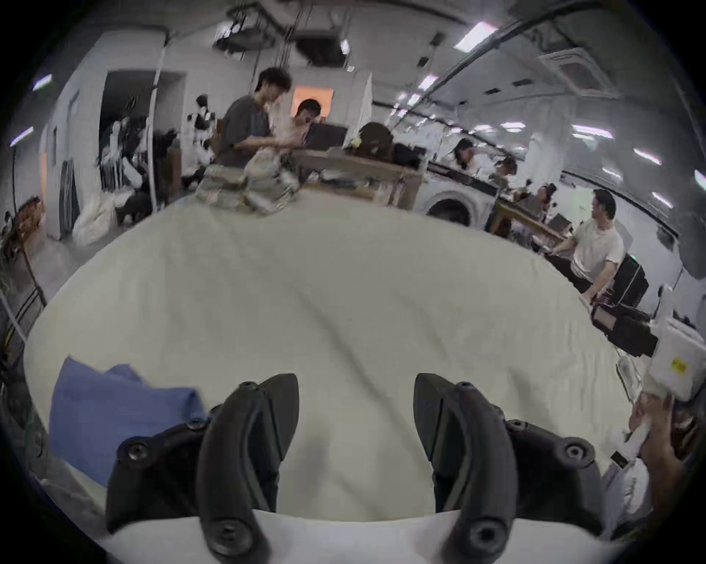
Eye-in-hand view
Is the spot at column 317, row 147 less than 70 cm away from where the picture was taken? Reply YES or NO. NO
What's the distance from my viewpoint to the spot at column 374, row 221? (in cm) The depth is 68.1 cm.
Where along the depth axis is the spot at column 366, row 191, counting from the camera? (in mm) About 1740 mm.
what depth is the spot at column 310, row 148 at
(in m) Close to 1.140 m.
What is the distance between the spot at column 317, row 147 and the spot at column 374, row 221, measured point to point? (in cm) It's about 87.3 cm.
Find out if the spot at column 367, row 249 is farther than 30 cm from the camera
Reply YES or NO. YES
